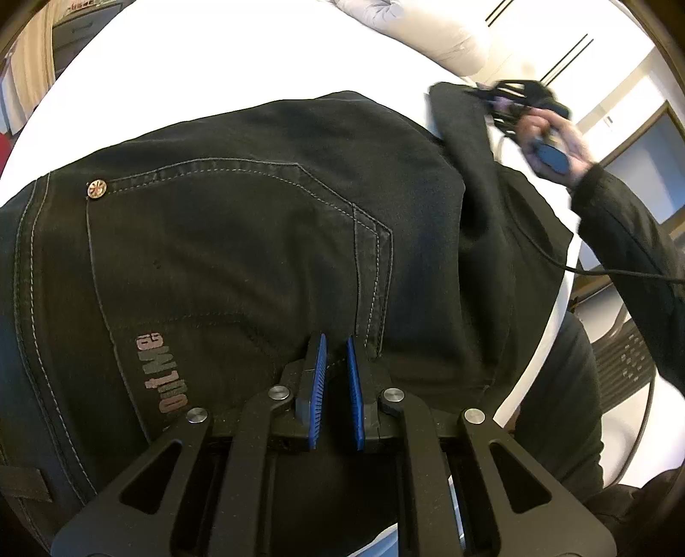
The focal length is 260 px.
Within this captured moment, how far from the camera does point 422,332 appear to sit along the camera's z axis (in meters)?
0.139

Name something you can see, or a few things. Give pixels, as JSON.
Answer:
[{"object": "mesh chair", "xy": [625, 355]}, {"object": "white bed", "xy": [205, 69]}, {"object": "raised pant leg", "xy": [463, 128]}, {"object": "cable", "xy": [592, 273]}, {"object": "white pillow", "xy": [420, 30]}]

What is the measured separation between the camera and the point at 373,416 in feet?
0.245

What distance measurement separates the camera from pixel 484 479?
4.1 centimetres

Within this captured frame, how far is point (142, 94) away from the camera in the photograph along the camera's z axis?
0.135 meters
